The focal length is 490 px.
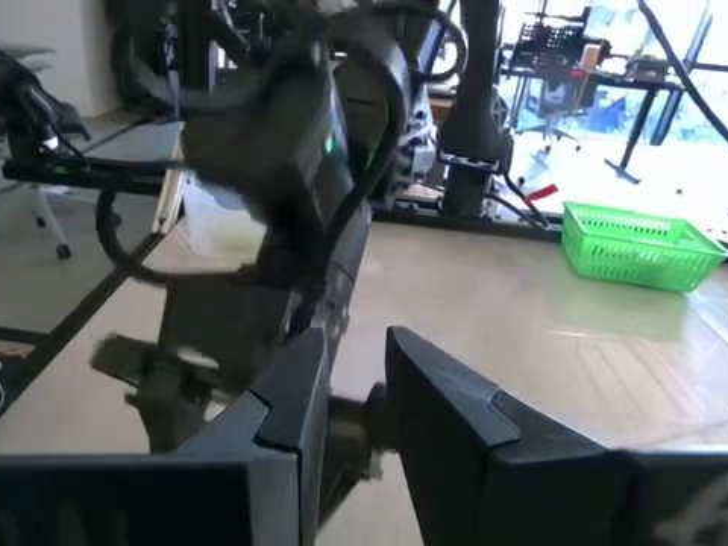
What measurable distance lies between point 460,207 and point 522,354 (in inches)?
11.07

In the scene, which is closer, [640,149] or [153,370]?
[153,370]

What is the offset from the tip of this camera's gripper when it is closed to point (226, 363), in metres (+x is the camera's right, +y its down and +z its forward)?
(-0.054, 0.017, 0.078)

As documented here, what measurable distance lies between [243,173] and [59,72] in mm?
4098

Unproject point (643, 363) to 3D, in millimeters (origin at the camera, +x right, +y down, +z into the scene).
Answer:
(241, 78, 449)

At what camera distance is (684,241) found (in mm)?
623

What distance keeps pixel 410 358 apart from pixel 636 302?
536 mm

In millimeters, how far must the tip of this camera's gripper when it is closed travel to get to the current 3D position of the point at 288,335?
92

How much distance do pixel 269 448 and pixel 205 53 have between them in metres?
0.608

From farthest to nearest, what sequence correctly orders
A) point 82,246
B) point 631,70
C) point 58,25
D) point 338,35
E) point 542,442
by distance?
1. point 631,70
2. point 58,25
3. point 82,246
4. point 338,35
5. point 542,442

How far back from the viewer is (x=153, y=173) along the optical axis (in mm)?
675

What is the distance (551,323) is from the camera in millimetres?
487

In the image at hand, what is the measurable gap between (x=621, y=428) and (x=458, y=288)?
19.9 cm

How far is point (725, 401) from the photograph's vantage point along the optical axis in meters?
0.417

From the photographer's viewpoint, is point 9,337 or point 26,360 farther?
point 9,337

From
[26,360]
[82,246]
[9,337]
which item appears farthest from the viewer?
[82,246]

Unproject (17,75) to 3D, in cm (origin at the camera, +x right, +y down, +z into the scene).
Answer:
(-47.6, -27.2, 63.1)

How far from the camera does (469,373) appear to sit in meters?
0.083

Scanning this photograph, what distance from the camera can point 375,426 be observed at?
0.210m

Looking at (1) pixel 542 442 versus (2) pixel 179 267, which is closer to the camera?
(1) pixel 542 442

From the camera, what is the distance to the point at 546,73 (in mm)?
4084

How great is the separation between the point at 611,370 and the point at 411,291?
18.7cm

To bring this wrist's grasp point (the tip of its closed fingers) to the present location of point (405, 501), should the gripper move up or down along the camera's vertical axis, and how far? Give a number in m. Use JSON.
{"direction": "down", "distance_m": 0.115}

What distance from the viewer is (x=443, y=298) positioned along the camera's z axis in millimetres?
504

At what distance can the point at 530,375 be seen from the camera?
0.413 m

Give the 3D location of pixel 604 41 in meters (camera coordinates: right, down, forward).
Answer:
(1.810, -1.751, 3.867)

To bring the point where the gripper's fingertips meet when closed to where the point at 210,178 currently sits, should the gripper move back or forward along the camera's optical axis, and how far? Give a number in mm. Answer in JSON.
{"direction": "forward", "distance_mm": 87}
